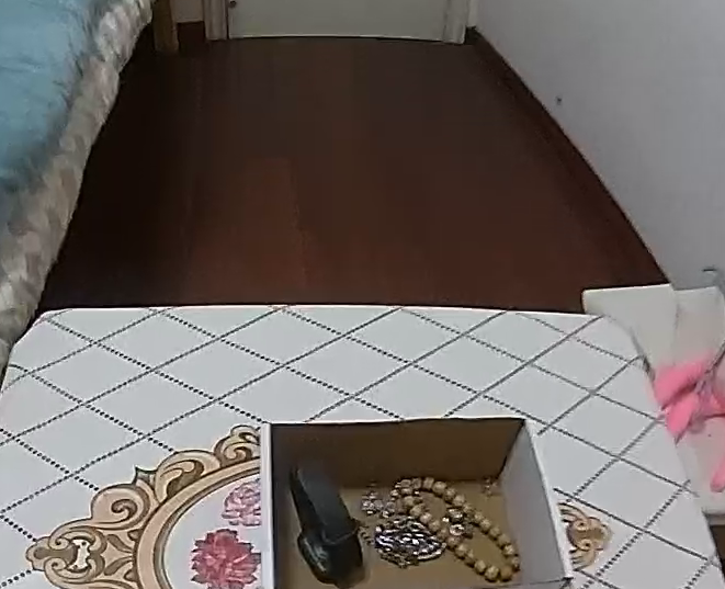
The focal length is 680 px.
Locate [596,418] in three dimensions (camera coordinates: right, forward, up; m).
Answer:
(0.197, 0.534, -0.096)

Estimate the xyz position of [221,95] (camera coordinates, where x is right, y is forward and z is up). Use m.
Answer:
(-0.397, 1.906, 0.597)

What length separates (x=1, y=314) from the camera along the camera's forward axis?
572 mm

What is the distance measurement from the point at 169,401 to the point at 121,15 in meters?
0.99

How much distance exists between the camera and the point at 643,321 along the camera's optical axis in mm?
996

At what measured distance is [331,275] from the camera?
132.7cm

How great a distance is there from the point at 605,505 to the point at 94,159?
4.927 ft

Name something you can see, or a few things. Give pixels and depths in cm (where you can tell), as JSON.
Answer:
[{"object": "wooden bead necklace", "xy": [471, 524]}, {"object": "black watch", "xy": [324, 524], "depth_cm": 38.3}]

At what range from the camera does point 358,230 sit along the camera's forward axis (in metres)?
1.45

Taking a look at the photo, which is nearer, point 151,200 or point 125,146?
point 151,200

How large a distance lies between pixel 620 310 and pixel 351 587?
0.75 m

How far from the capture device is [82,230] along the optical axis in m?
1.37

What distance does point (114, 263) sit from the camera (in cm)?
129.5

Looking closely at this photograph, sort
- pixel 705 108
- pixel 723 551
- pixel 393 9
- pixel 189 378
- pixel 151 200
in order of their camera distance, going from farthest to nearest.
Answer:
1. pixel 393 9
2. pixel 151 200
3. pixel 705 108
4. pixel 723 551
5. pixel 189 378

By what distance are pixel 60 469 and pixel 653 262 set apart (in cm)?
126.2

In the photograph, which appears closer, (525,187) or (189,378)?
(189,378)

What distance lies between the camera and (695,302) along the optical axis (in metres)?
1.02

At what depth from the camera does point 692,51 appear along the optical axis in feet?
3.75
